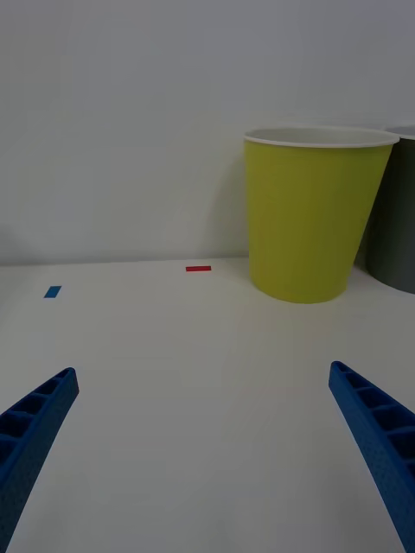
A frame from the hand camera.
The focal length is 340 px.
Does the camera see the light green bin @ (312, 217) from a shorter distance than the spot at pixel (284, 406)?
no
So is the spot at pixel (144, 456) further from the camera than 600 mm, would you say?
no
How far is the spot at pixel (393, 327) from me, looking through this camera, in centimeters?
about 44.7 cm
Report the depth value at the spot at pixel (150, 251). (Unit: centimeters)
about 64.1 cm
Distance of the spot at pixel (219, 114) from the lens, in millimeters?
about 538 mm
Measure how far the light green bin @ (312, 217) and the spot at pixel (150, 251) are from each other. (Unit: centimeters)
about 32.3 cm
